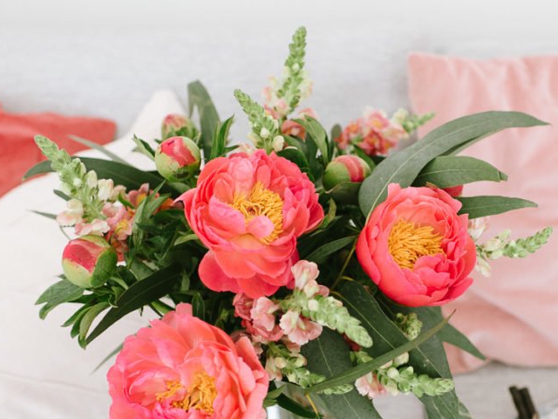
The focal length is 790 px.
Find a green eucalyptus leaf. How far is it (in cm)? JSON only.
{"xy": [434, 149], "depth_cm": 66.1}
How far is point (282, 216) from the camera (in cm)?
55.8
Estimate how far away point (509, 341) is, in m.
1.08
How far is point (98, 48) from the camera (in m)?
1.14
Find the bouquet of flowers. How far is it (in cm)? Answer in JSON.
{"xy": [283, 275], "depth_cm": 58.6}
